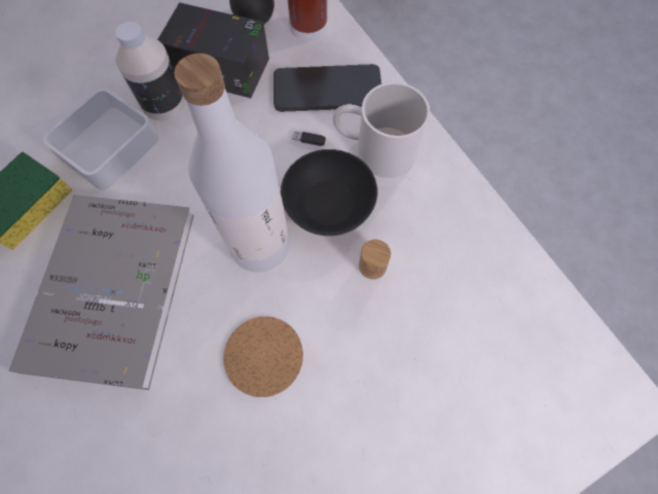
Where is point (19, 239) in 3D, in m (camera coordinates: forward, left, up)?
(0.585, 0.387, 0.010)

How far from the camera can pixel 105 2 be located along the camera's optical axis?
0.749 m

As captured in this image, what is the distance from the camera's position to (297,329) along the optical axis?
550mm

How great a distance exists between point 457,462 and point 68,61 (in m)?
0.760

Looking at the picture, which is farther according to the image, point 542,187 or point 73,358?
point 542,187

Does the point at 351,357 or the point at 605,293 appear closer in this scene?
the point at 351,357

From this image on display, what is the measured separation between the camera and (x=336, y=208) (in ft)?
1.985

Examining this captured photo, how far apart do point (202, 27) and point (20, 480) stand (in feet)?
1.908

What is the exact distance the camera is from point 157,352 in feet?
1.768

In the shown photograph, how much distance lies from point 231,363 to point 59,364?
18.7cm

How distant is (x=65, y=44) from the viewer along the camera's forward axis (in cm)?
71.6

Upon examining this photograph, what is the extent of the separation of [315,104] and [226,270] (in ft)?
0.877

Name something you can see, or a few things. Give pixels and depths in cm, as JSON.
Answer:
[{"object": "book", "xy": [106, 293], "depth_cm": 54.4}, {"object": "phone", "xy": [323, 86], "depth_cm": 67.4}, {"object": "tray", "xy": [102, 138], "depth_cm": 64.7}, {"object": "cylinder", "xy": [374, 258], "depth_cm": 53.4}]

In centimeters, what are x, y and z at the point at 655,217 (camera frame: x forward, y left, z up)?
(139.2, -97.0, 8.7)

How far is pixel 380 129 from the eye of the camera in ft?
2.137

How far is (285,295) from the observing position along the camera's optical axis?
56.5 centimetres

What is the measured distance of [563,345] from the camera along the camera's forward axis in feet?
1.779

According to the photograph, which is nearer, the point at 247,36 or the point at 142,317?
the point at 142,317
